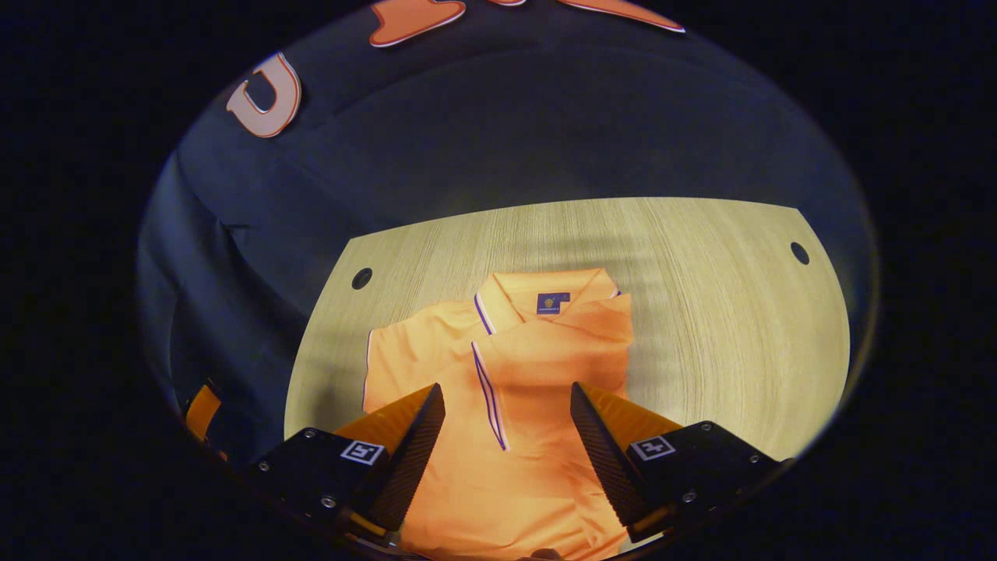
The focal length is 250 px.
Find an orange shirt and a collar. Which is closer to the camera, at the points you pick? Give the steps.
Orange shirt: at (517, 353), depth ≈ 25.8 cm
Collar: at (510, 291), depth ≈ 32.1 cm
Comparison: 25.8 < 32.1
Closer to the camera: orange shirt
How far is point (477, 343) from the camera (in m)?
0.286
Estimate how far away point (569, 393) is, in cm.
21.8
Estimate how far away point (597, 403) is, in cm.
11.3
